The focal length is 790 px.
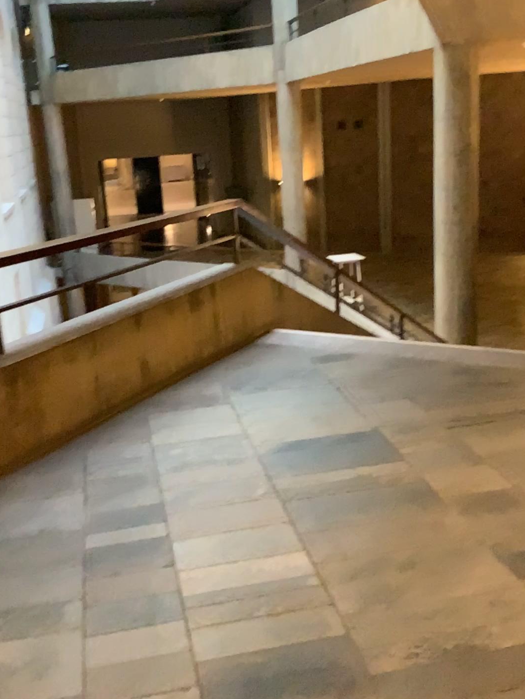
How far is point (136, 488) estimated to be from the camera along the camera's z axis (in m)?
3.32

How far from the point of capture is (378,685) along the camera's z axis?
215 cm

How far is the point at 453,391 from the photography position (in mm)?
4233

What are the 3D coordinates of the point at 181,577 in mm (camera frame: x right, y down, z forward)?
(-269, 757, 2677)

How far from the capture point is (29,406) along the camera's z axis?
366 cm

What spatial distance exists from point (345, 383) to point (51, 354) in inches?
63.4

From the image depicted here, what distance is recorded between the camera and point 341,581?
262 cm

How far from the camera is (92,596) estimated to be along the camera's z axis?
102 inches

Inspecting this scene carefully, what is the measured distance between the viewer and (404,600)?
2.50m

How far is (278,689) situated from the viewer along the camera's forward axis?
7.08 feet

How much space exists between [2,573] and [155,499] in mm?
670

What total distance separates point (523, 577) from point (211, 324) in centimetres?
277

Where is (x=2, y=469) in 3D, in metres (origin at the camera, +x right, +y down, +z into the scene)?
(-1.14, 0.53, 3.50)

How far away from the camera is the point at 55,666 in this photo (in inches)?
89.9

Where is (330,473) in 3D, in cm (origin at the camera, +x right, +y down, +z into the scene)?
(29, 52, 337)

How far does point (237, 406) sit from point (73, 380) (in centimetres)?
85

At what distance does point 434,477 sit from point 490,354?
70.4 inches
